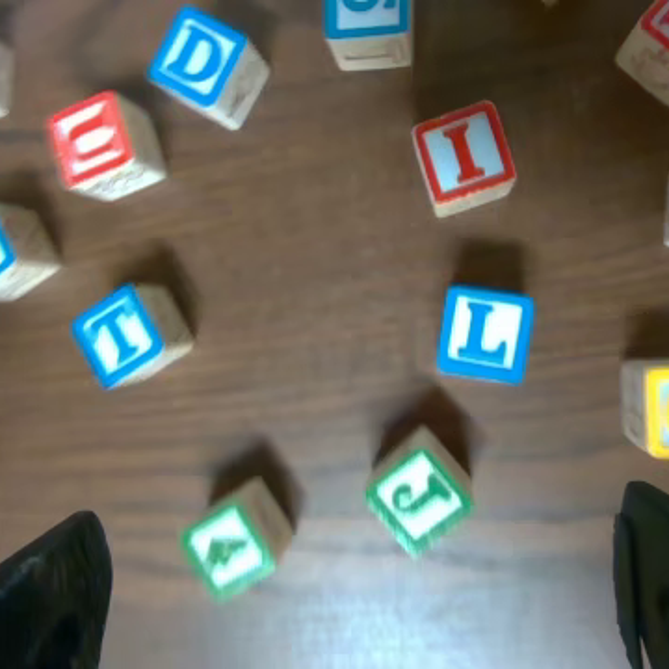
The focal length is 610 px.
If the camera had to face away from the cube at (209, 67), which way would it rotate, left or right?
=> Right.
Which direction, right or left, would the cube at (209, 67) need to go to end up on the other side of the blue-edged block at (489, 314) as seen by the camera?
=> Right.
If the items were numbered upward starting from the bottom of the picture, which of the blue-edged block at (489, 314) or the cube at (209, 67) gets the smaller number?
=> The blue-edged block.
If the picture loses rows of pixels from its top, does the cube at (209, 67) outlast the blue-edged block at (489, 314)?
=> No.
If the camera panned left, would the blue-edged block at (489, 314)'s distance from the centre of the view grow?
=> Yes.
